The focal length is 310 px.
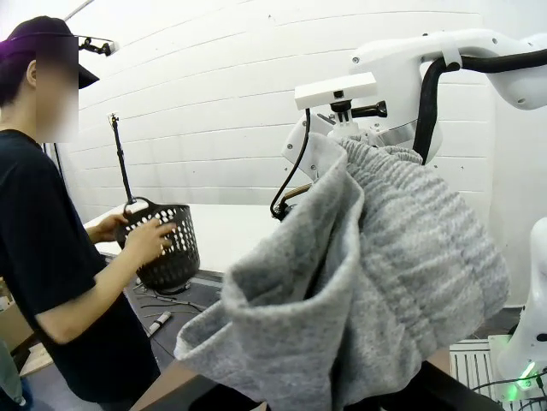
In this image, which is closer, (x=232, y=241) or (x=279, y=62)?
(x=232, y=241)

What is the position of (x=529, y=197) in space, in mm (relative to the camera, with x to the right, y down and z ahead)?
(1532, -72, 1382)

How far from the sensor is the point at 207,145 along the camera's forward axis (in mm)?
2042

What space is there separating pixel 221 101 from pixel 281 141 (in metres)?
0.484

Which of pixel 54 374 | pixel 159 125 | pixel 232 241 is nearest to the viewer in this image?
pixel 232 241

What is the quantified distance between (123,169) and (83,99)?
1.251 meters

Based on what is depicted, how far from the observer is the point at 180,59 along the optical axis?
190.0cm

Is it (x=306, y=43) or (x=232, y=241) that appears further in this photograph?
(x=306, y=43)

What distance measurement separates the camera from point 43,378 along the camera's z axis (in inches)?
55.74

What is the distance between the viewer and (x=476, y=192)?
151.5 centimetres

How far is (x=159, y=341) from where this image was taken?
6.064ft

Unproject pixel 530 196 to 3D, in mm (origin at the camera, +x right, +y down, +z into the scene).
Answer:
(1536, -77, 1377)

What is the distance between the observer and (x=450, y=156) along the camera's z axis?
1.514 m

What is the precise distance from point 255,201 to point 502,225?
5.263 feet

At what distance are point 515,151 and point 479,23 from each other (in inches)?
29.80

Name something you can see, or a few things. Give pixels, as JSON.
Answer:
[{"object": "grey training pants", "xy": [375, 291]}]

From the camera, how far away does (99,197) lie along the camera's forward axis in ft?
8.766

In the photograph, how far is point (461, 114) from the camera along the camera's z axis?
4.628 ft
